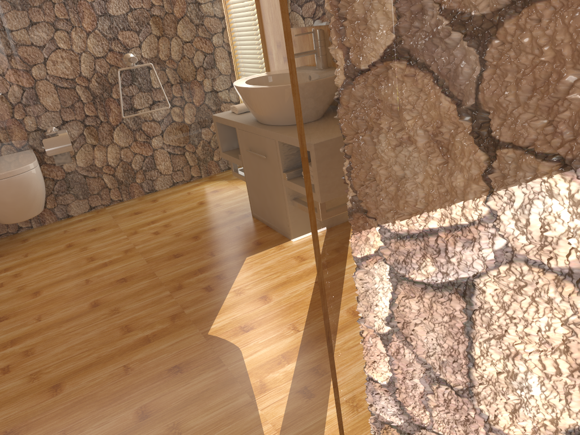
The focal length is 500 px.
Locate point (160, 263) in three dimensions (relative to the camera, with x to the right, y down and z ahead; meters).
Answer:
(-0.66, 0.23, 2.56)

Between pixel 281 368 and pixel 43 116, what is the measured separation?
7.81 ft

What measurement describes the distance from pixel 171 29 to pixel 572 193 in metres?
3.44

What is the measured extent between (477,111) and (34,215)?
3.08m

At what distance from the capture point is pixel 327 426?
1.43 m

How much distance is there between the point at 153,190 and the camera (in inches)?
142

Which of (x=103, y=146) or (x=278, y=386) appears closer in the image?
(x=278, y=386)

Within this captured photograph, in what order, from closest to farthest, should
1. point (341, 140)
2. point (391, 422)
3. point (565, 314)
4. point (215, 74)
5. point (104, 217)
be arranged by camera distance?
point (565, 314) < point (341, 140) < point (391, 422) < point (104, 217) < point (215, 74)

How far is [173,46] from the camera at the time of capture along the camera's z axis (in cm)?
341

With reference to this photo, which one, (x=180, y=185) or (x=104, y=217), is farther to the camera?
(x=180, y=185)

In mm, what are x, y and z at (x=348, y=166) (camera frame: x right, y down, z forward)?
(62, -54, 534)

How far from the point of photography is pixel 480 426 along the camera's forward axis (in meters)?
0.48

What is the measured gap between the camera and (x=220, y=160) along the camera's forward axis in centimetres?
381

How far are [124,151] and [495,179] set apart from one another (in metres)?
3.35

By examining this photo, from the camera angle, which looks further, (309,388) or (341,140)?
(309,388)

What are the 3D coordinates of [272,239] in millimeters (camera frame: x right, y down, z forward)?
(-90, 114, 2631)

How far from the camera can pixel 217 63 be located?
360cm

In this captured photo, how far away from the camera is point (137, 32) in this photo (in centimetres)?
328

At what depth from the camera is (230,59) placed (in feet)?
11.9

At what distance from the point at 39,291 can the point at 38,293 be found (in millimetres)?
16

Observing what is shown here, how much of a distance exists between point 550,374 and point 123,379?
1.64 meters

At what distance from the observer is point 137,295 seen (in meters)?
2.28

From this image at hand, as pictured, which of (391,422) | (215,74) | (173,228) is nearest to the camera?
(391,422)
